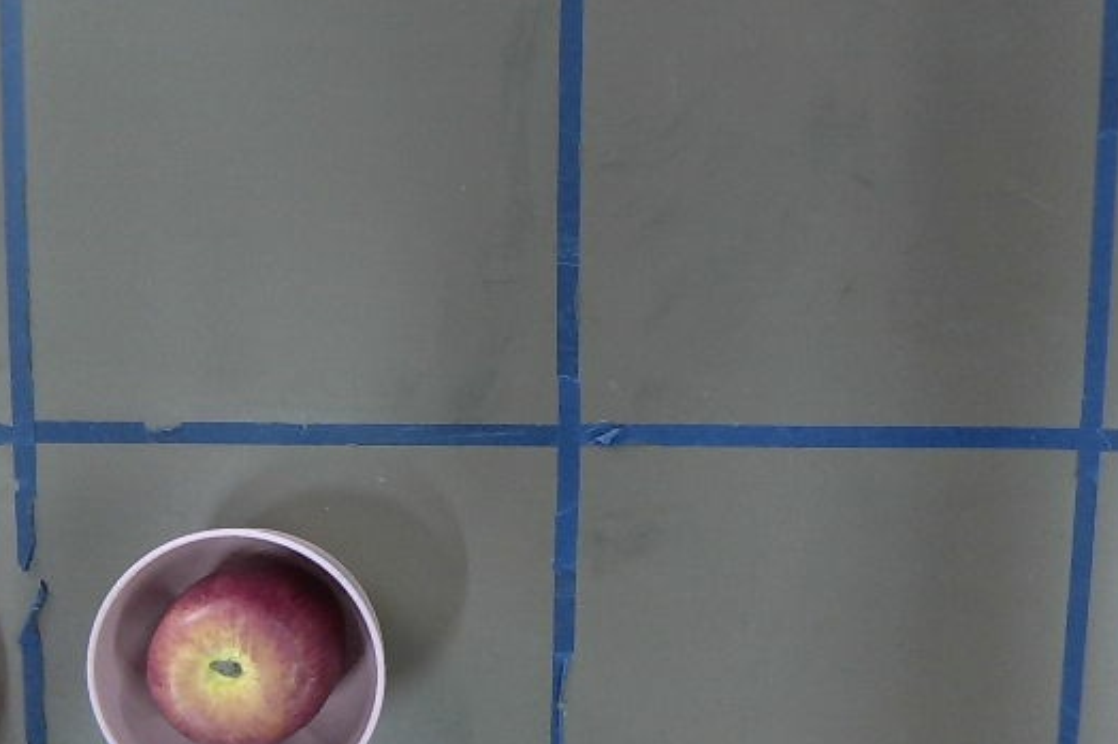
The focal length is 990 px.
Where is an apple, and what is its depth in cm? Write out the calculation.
Position in the image: (248, 647)
Edges: (185, 591), (311, 717)
Size in the image = √((311 - 185)² + (717 - 591)²) = 178 px
Physical size ≈ 7.1 cm
Distance = focal length · physical size / size in the image = 990 · 7.1 / 178 = 39.5 cm
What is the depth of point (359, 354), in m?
0.440
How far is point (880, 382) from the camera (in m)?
0.444
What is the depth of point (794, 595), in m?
0.454
